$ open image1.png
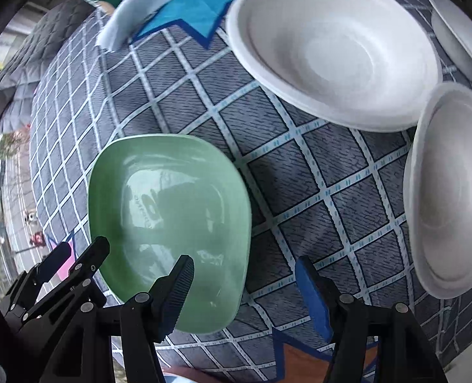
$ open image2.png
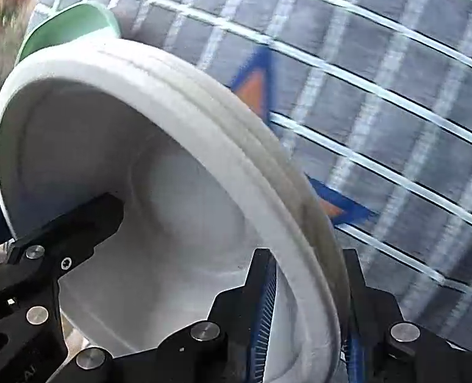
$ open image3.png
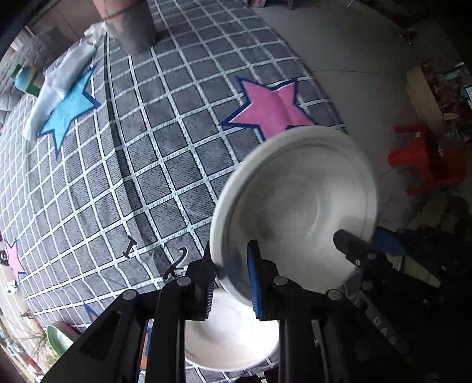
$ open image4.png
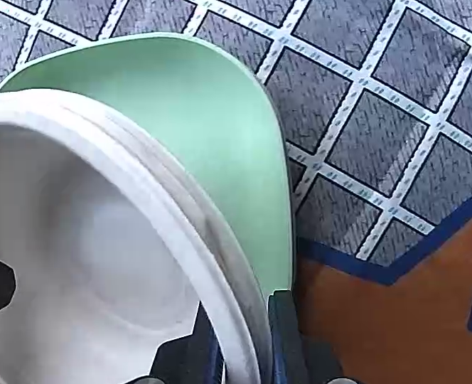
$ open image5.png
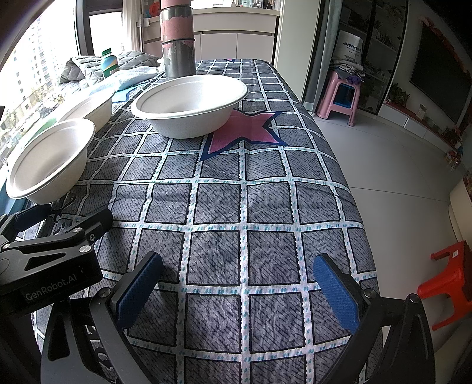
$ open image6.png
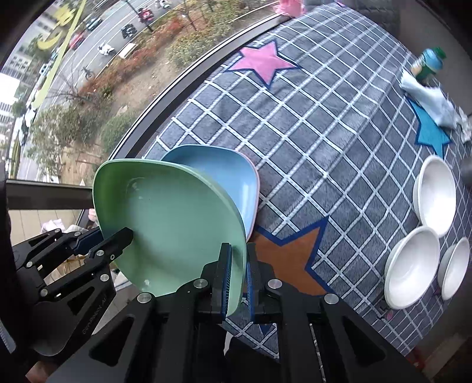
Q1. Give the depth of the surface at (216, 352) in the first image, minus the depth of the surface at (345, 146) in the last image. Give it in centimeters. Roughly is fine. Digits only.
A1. -8

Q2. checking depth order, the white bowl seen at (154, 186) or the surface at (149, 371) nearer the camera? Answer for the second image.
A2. surface at (149, 371)

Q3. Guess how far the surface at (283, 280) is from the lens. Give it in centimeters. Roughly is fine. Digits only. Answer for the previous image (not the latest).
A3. 10

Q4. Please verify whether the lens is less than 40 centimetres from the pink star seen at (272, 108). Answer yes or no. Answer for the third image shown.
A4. Yes

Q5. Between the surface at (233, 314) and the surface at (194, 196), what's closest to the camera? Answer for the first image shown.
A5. surface at (233, 314)

